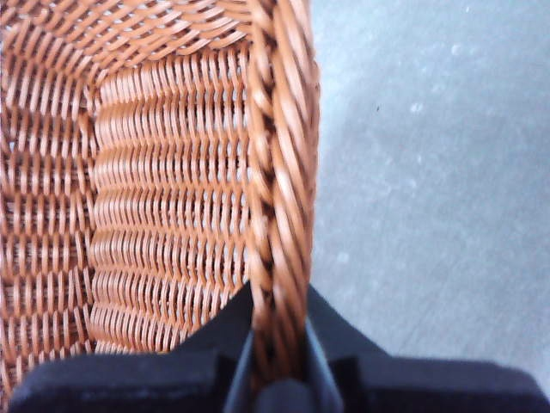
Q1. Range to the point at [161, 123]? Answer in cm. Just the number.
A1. 22.3

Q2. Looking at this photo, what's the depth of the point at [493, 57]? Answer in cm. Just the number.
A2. 41.4

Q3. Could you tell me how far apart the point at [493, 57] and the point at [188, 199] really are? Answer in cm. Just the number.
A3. 37.6

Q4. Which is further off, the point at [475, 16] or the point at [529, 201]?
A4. point at [475, 16]

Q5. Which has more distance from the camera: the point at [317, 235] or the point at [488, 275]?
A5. point at [317, 235]

